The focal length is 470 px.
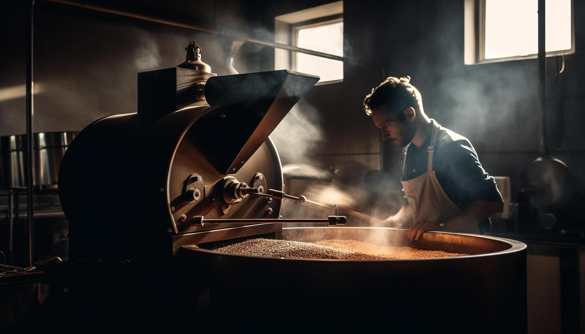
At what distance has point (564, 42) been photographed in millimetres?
3930

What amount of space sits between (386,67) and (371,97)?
7.25ft

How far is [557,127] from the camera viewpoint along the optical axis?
12.4 ft

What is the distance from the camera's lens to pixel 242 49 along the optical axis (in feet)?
20.2

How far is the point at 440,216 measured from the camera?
8.54 ft

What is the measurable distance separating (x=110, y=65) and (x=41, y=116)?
0.89 metres

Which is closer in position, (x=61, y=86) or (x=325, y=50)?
(x=61, y=86)

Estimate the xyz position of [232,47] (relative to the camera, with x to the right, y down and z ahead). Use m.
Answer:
(-0.54, -1.07, 4.18)

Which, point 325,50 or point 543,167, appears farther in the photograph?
point 325,50

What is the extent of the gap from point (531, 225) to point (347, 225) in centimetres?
157

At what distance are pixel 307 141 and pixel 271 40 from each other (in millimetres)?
1397

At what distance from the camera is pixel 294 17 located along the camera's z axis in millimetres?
5938

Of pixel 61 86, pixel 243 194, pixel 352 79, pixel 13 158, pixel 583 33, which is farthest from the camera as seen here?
pixel 352 79

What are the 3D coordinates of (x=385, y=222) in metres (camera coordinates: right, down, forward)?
(0.58, 0.35, 2.91)

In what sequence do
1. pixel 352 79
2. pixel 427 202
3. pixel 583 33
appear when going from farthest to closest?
pixel 352 79, pixel 583 33, pixel 427 202

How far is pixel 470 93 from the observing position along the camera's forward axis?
433 cm

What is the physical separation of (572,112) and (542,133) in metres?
0.48

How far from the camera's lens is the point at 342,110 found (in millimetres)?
5367

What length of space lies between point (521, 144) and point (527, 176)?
641 millimetres

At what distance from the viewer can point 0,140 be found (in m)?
3.17

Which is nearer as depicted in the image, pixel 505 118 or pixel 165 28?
pixel 505 118

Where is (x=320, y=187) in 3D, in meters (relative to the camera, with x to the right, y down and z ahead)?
(0.32, 0.24, 5.33)

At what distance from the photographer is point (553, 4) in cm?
400
